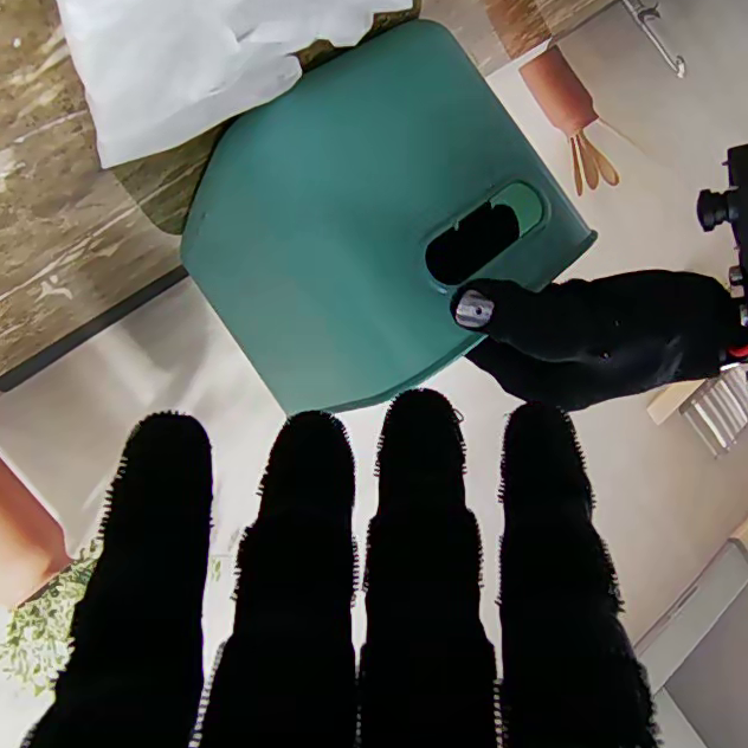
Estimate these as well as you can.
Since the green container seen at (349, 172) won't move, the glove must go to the left in the image to meet it.
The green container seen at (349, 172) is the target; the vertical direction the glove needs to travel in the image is up.
